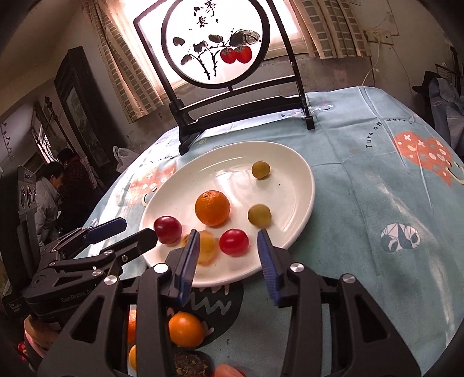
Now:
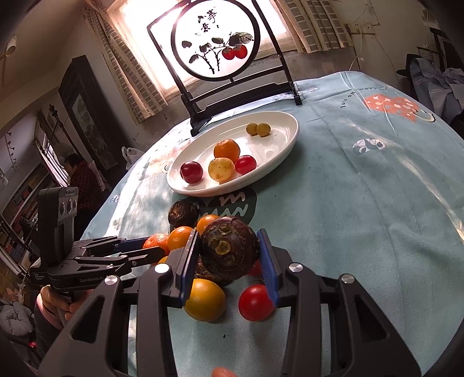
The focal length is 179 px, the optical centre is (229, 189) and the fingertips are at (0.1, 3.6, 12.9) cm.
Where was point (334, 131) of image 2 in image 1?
[359, 197]
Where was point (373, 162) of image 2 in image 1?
[401, 271]
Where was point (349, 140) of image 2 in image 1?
[378, 219]
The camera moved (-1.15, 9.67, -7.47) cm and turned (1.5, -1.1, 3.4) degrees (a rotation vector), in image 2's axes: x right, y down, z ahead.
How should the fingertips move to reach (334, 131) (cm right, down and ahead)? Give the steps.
Match in image 1: (359, 197)
Lens distortion: too large to triangulate
Estimated depth ≈ 24.3 cm
Right of the camera ≈ 16.9 cm
Down from the camera ≈ -9.3 cm
Offset = (right, down, depth) - fingertips = (16.9, -9.3, 24.3) - (0.1, 3.6, 12.9) = (16.8, -12.9, 11.4) cm
Between the fingers? no
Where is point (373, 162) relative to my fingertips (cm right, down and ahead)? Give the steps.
Match in image 1: (401, 271)
Lens distortion: too large to triangulate
Estimated depth ≈ 16.1 cm
Right of the camera ≈ 17.3 cm
Down from the camera ≈ -3.2 cm
Offset = (right, down, depth) - fingertips = (17.3, -3.2, 16.1) - (0.1, 3.6, 12.9) = (17.2, -6.8, 3.2) cm
Between the fingers? no
